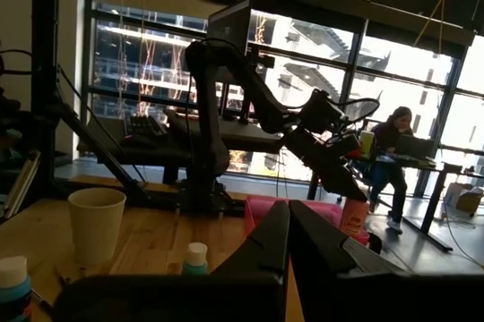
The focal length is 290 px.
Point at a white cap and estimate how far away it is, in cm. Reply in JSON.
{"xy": [11, 269], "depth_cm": 29.6}
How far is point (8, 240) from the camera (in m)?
0.491
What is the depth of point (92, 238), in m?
0.454
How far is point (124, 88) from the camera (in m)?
3.292
